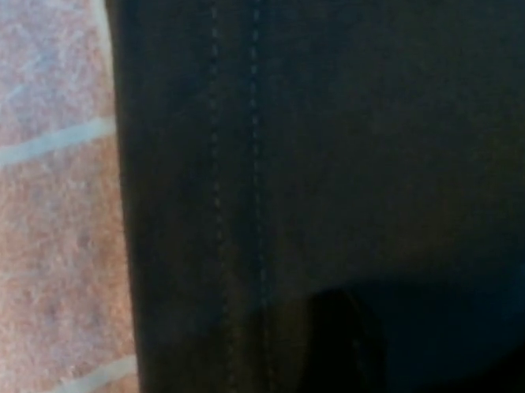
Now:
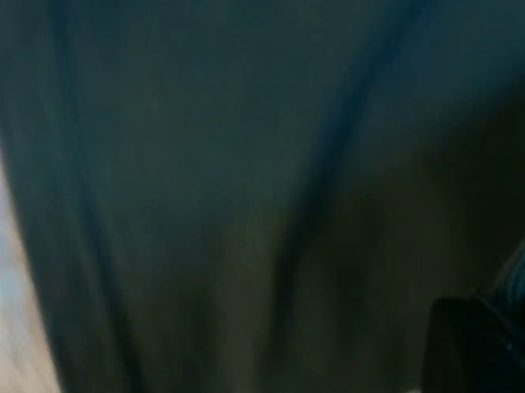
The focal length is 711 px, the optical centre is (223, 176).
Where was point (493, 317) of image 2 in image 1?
on the gripper
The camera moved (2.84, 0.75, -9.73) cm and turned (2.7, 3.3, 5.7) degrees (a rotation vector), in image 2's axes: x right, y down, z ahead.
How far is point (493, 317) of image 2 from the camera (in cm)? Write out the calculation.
In image 1: it moves with the camera, so can't triangulate
Depth ≈ 10.7 cm
